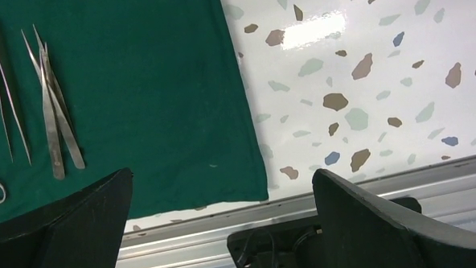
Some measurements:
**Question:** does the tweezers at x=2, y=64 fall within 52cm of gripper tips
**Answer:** Yes.

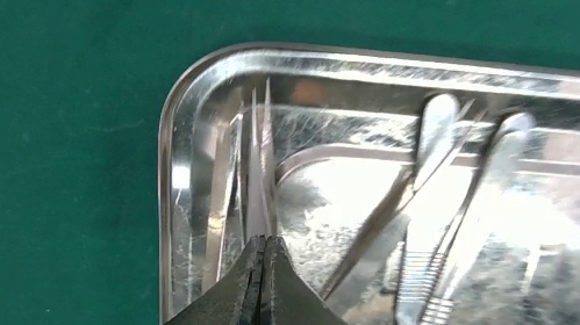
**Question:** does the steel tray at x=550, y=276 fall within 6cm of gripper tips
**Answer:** No.

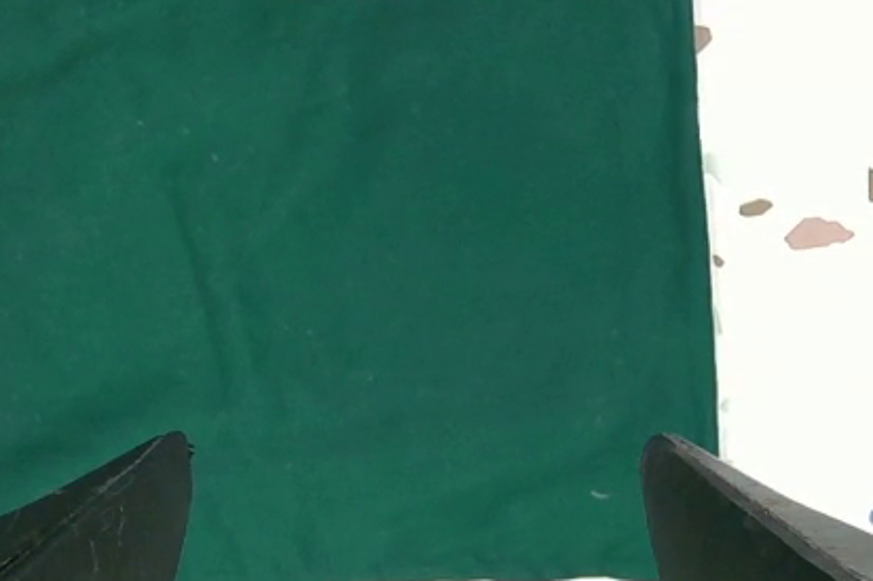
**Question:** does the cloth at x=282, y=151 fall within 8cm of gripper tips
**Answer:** No.

